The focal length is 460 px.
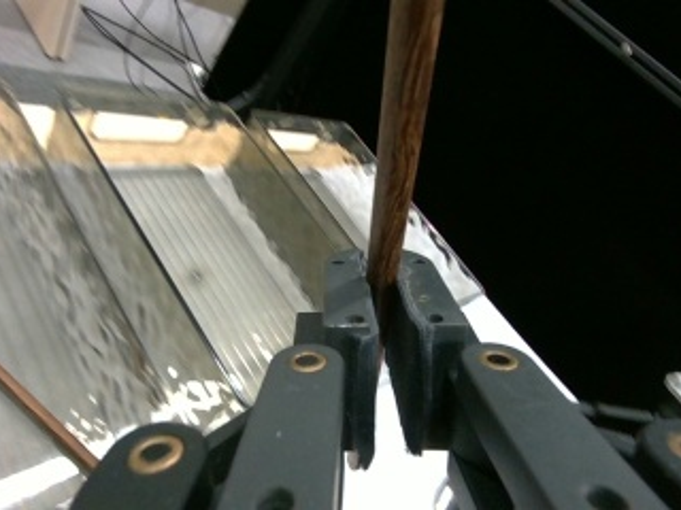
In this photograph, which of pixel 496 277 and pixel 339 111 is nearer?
pixel 496 277

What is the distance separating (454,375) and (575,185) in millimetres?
1218

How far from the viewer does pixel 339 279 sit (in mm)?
98

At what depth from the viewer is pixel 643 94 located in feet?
3.383

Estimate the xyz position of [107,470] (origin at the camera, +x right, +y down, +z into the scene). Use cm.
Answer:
(-2.7, 2.5, 5.2)

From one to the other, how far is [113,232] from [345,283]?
23.2 centimetres

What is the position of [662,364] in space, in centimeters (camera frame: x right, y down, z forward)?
(77.4, 26.3, 110.7)

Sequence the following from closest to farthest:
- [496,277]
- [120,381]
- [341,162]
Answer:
[120,381], [341,162], [496,277]

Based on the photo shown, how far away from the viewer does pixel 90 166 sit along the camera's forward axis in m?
0.286

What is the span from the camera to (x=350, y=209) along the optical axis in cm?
57.6

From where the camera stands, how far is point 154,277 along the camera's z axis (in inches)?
10.41

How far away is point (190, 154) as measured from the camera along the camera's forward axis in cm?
44.8

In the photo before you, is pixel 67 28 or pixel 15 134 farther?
pixel 67 28

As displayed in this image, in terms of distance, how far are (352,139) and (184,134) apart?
0.211 m

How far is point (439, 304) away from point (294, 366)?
0.030 meters

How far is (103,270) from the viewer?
24.0 centimetres

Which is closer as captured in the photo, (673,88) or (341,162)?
(341,162)

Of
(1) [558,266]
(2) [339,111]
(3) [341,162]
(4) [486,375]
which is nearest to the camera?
(4) [486,375]

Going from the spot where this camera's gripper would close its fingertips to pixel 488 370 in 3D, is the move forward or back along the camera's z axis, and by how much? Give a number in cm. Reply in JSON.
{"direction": "back", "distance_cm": 4.4}

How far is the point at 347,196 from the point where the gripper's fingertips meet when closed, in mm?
471

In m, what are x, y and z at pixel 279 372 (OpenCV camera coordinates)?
(-0.009, 0.017, 0.068)

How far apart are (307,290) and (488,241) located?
0.981m

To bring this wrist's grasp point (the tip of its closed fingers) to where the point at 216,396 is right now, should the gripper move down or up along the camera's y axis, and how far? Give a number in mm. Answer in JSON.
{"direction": "down", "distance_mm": 69}

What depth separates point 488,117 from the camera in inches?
48.48

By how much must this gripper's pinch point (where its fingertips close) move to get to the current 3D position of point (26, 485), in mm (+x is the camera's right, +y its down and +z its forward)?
(-161, 106, 107)

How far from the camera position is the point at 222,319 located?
0.356 metres

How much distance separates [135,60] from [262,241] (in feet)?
1.033
